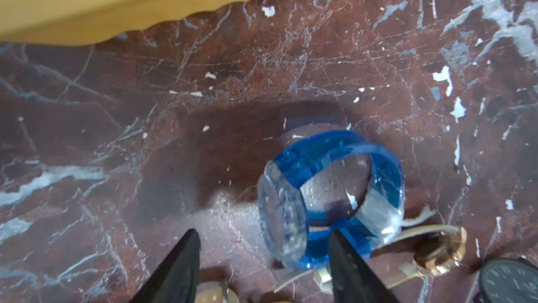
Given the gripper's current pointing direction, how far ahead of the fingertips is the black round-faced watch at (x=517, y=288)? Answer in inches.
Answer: Counting only the direction the gripper points, the black round-faced watch at (x=517, y=288) is ahead of the jaw tips by 0.6 inches.
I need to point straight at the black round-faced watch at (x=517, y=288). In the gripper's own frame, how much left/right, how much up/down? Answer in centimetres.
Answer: The in-plane displacement from the gripper axis to the black round-faced watch at (x=517, y=288) amounts to 16.6 centimetres to the right and 6.8 centimetres down.
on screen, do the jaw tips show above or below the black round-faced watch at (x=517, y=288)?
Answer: The jaw tips appear above the black round-faced watch at (x=517, y=288) in the 2D image.
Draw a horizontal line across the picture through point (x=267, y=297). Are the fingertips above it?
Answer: Yes.
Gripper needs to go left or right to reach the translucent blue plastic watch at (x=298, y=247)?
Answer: To bring the tool in line with the translucent blue plastic watch at (x=298, y=247), nudge it right.
